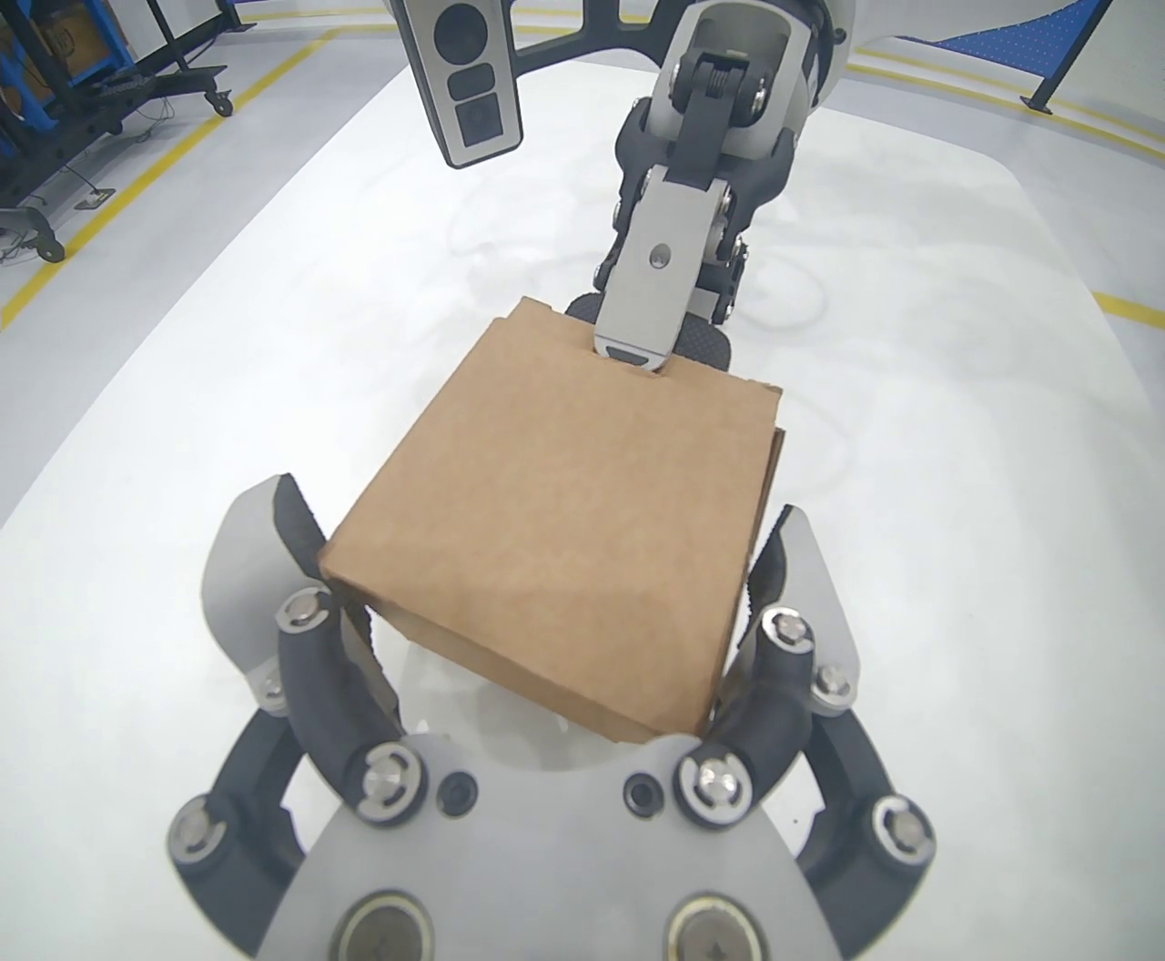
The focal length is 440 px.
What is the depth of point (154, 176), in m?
1.473
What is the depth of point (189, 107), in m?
1.757
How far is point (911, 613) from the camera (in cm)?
16.7
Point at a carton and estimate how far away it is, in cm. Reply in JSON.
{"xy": [564, 510], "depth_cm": 9.8}
